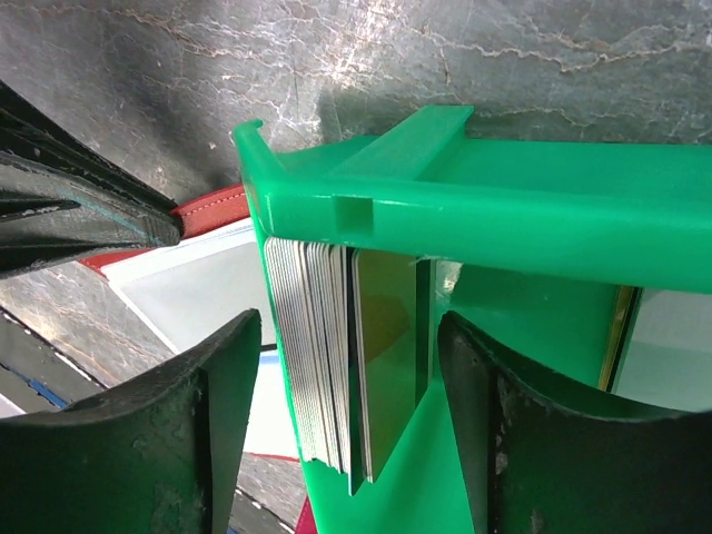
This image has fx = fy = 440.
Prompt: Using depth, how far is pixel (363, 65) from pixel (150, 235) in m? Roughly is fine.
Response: 0.10 m

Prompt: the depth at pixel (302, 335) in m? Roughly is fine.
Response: 0.12 m

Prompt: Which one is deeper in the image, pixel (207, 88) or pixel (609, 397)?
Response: Pixel (207, 88)

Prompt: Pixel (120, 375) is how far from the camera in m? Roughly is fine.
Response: 0.29 m

